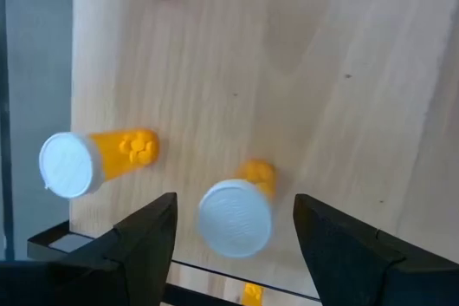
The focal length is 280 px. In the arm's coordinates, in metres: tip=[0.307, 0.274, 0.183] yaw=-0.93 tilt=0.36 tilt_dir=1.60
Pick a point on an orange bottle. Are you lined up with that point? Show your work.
Orange bottle: pixel (235, 216)
Where the gripper would land: (242, 207)
Error right in the image ≈ 0.002 m
Error up in the image ≈ 0.003 m
Image right, in the arm's axes = (cos(yaw), sin(yaw)) = (cos(-0.93), sin(-0.93)) = (0.598, -0.802)
Image up, in the arm's axes = (-sin(yaw), cos(yaw)) = (0.802, 0.598)
Move = error right × image right + error up × image up = 0.002 × (0.598, -0.802) + 0.003 × (0.802, 0.598) = (0.004, 0.000) m
Target = tip + move = (0.307, 0.274) + (0.004, 0.000) = (0.311, 0.274) m
Length of the move = √(0.004² + 0.000²) = 0.004 m
Lined up (within 0.02 m)? 0.004 < 0.02, so yes
